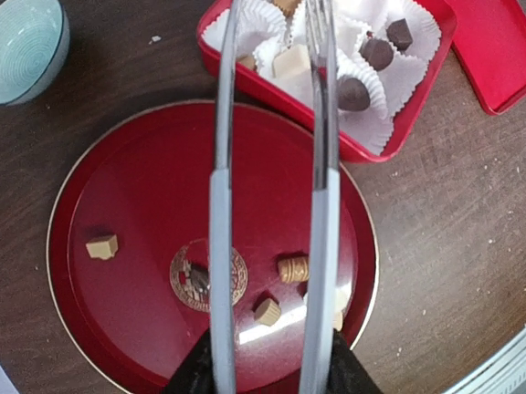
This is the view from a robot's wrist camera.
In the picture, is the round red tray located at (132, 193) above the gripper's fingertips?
Yes.
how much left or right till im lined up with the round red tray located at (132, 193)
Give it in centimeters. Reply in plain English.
Lining my fingers up with the round red tray located at (132, 193) takes a sideways move of 12.2 centimeters to the left.
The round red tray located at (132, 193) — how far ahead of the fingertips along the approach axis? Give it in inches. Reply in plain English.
Only counting the approach direction, the round red tray located at (132, 193) is forward of the fingertip plane by 6.5 inches.
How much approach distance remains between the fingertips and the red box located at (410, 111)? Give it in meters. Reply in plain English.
The red box located at (410, 111) lies ahead of the gripper tips, along the gripper axis, by 0.179 meters.
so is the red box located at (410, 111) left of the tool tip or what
No.
